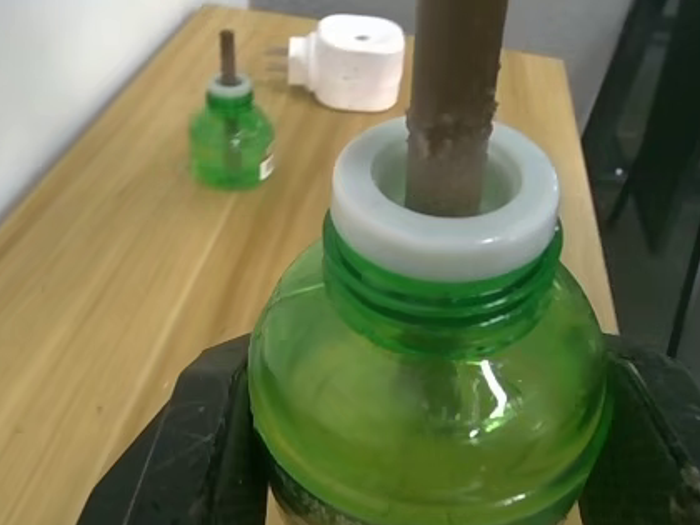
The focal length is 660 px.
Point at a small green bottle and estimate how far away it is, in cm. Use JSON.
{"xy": [427, 399], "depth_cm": 6.6}
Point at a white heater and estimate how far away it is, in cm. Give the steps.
Pixel: (352, 62)
Edges: (287, 62), (402, 62)
Size in the image = 402 - 287 = 115 px
Real size: about 7.3 cm
Distance from the camera = focal length * real size / size in the image = 660 * 7.3 / 115 = 41.9 cm
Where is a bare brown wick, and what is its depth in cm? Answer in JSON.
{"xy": [459, 50], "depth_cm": 5.7}
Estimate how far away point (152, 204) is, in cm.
31.8
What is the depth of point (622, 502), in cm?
7.4
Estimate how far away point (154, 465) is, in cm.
6.4
